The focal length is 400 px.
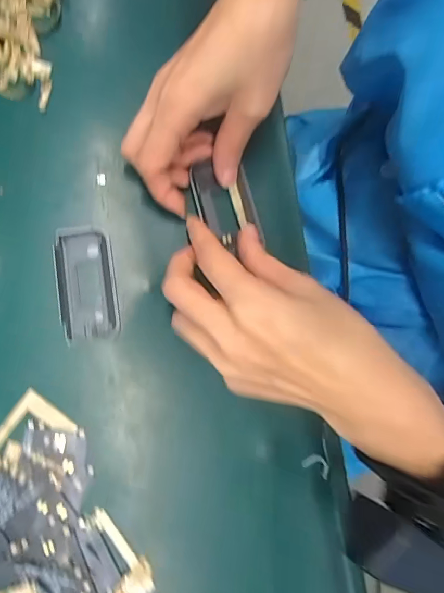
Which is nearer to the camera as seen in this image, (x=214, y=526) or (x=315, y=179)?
(x=214, y=526)

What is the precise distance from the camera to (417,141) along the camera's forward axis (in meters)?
0.265

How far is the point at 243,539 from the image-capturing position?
0.874 feet

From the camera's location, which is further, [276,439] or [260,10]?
[276,439]

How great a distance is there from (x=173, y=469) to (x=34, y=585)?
0.345ft

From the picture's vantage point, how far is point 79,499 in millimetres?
238

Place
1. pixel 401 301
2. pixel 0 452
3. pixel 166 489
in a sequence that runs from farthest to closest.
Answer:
pixel 401 301, pixel 166 489, pixel 0 452

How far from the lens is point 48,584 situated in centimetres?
22.8

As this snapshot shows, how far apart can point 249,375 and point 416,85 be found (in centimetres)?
19.0

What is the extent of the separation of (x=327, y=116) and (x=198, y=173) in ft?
0.996

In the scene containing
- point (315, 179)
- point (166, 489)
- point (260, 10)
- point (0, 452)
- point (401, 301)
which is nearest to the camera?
point (260, 10)

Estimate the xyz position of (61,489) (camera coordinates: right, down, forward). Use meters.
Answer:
(-0.101, 0.118, 0.234)

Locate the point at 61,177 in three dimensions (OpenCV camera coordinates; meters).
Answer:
(-0.118, -0.087, 0.264)

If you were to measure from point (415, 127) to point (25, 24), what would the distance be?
27.7 centimetres

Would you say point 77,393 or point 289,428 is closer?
point 77,393

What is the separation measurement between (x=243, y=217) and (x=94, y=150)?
0.388ft

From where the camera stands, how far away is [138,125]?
243 mm

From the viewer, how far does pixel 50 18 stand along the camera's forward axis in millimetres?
270

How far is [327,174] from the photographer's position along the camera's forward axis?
1.410 feet

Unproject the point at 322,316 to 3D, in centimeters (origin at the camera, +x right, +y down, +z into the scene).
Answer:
(4.6, 0.9, 21.9)

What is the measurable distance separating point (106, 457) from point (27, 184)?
19.3 centimetres

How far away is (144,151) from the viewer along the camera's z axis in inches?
9.36

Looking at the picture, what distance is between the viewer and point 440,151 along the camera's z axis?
0.258 metres
